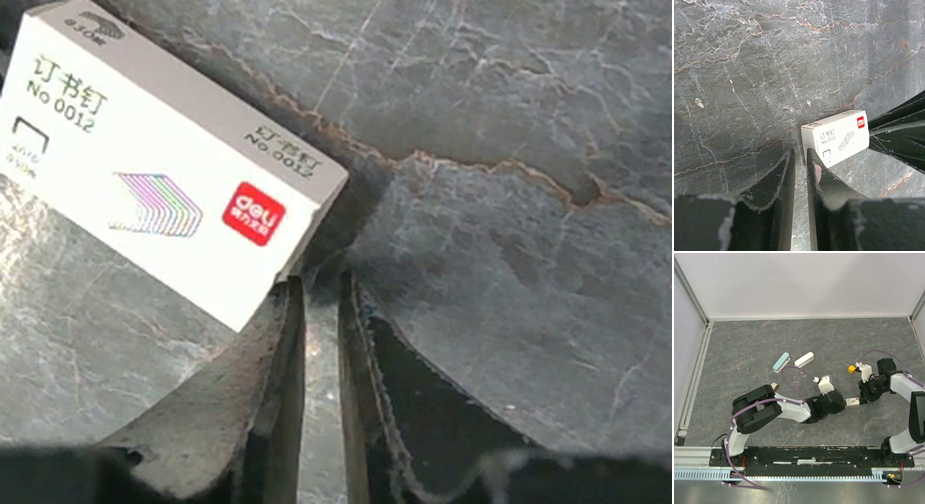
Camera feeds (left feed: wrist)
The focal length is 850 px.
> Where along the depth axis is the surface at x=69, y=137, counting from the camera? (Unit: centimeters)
Depth: 13.6 centimeters.
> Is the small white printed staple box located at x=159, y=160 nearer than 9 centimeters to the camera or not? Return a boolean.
False
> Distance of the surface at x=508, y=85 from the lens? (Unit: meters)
I'd say 0.126 meters.
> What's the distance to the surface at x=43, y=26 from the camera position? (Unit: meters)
Roughly 0.129 meters from the viewpoint.
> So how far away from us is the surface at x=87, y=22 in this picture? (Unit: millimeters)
Looks like 135 millimeters.
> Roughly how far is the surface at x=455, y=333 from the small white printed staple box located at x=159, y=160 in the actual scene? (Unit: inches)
Somewhere around 2.3 inches.
